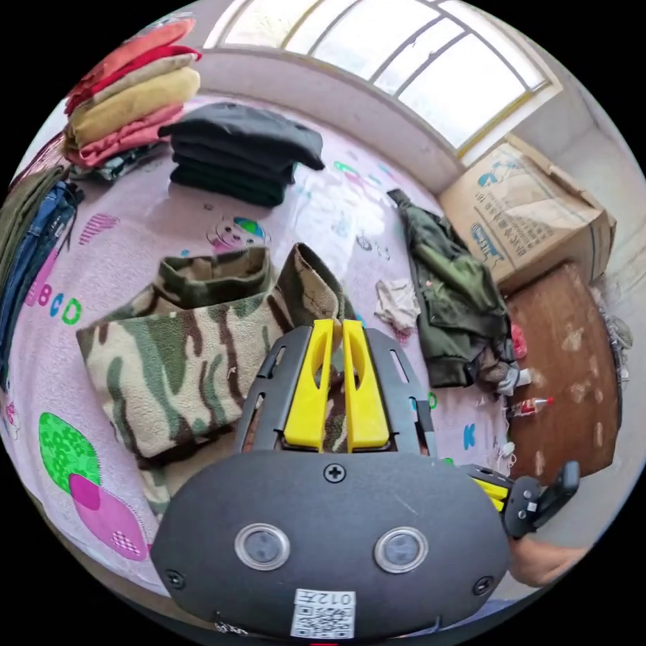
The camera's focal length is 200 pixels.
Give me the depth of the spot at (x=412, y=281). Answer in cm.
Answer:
54.6 centimeters
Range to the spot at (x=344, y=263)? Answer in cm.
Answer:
43.4 centimeters
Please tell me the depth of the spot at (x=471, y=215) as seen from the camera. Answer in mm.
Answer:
994 millimeters
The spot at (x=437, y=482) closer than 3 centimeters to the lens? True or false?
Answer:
false
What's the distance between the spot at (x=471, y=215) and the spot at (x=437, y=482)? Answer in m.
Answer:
1.580 meters
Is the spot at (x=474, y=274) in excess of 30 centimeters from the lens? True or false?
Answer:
true
